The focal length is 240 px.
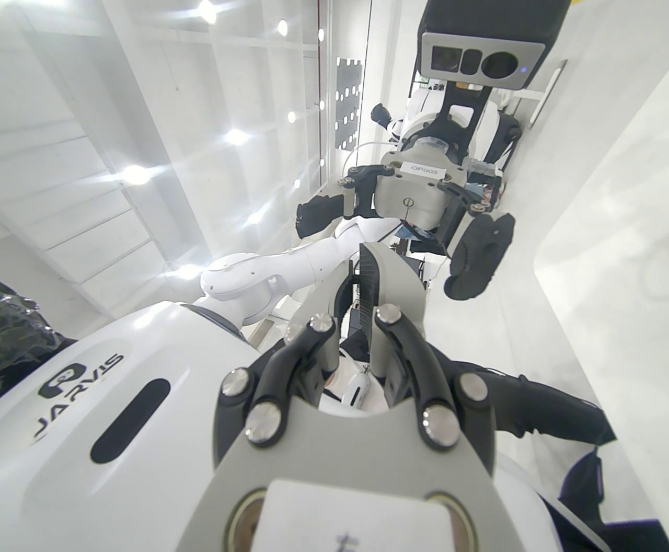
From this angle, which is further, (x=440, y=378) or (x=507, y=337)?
(x=507, y=337)

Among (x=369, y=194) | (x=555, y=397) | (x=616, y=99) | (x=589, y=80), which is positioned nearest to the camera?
(x=369, y=194)

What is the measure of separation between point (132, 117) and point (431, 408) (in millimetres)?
4618

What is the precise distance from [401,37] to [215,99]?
439.9 centimetres

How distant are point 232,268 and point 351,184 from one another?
34.1 centimetres

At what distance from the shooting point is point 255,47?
13.976 ft

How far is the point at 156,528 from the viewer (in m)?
0.198

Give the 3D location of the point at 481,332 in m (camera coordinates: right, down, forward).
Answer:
(1.141, 0.670, 2.084)

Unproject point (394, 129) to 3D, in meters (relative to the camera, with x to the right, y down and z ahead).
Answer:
(0.412, -1.330, 2.407)

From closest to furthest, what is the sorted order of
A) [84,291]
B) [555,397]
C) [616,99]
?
[555,397], [616,99], [84,291]

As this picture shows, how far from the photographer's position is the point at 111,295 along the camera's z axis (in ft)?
10.844

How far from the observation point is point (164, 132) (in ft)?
10.963

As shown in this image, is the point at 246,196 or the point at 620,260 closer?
the point at 620,260

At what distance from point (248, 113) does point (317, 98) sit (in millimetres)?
2344

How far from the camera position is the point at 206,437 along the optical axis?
24.4 cm

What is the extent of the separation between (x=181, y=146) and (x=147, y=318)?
14.450ft

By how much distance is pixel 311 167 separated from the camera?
247.19 inches

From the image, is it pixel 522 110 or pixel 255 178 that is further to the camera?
pixel 255 178

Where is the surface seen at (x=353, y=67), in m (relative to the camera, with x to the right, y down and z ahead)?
(-0.041, -4.773, 5.814)

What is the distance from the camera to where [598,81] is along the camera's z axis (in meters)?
1.435

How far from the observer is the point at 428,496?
5.1 cm

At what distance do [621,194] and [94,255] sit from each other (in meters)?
4.690

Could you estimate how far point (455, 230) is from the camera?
6.62 inches
